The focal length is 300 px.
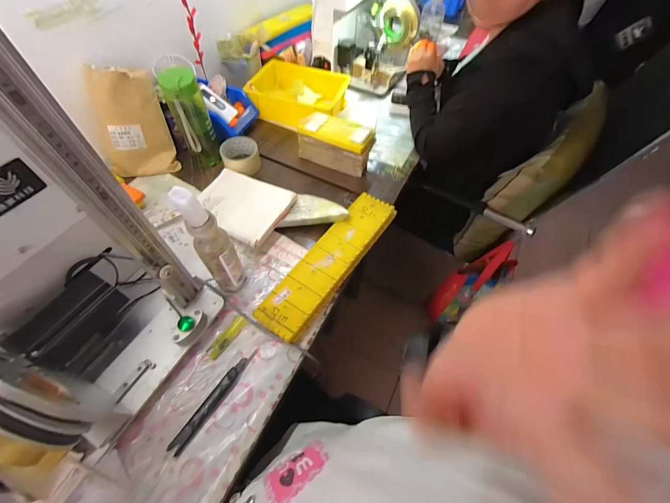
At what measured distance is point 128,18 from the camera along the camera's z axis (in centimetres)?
59.6

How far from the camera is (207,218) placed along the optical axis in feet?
1.315

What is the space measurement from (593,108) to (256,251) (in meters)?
0.803

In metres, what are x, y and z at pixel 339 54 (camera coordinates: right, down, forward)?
(0.013, -0.572, 0.864)

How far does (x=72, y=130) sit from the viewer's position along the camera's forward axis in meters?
0.251

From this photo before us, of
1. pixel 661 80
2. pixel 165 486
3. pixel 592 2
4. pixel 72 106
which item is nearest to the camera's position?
pixel 165 486

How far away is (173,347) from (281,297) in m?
0.181

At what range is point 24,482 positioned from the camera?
1.129ft

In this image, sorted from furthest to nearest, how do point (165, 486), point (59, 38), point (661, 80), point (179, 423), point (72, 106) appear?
point (661, 80) > point (72, 106) > point (59, 38) > point (179, 423) > point (165, 486)

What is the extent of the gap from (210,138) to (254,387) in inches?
21.02

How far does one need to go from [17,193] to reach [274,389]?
1.289 feet

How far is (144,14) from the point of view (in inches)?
24.06

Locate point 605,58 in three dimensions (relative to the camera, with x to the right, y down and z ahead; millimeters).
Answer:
(1275, -909, 1399)

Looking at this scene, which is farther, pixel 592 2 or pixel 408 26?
pixel 592 2

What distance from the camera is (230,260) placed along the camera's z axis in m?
0.470

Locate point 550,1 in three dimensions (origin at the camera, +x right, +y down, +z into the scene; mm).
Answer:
(409, -475, 563)

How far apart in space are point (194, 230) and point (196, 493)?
1.124ft

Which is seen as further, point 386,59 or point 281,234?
point 386,59

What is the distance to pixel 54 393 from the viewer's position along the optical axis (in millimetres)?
324

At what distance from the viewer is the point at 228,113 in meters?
0.718

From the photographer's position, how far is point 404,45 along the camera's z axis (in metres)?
0.844

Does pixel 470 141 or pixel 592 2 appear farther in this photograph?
pixel 592 2

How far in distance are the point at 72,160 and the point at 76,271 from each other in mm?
248
